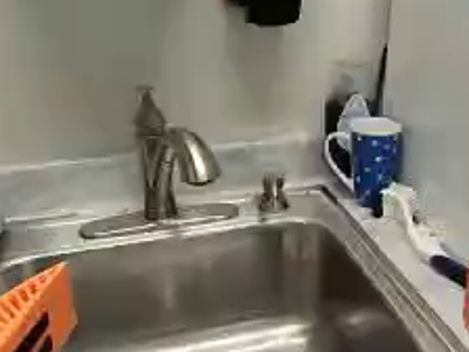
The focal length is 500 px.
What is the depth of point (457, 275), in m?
0.678
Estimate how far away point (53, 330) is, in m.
0.169
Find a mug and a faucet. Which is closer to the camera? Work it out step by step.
Mug: at (373, 141), depth ≈ 82.2 cm
Faucet: at (168, 145), depth ≈ 67.2 cm
Comparison: 67.2 < 82.2
Answer: faucet
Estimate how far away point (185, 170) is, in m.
0.609
